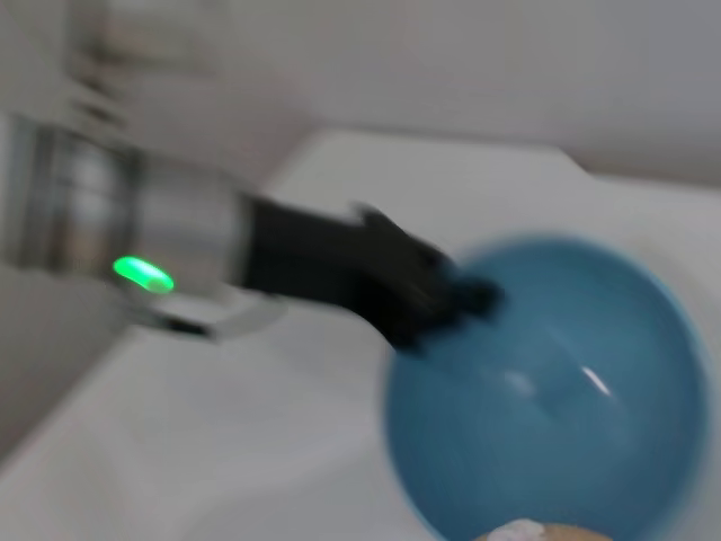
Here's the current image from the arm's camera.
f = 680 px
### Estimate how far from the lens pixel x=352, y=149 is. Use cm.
79.6

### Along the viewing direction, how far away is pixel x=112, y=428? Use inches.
26.7

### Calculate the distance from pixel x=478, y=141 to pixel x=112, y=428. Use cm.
45.3

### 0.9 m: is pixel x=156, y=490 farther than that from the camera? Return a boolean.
False

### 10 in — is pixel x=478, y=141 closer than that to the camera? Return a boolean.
False

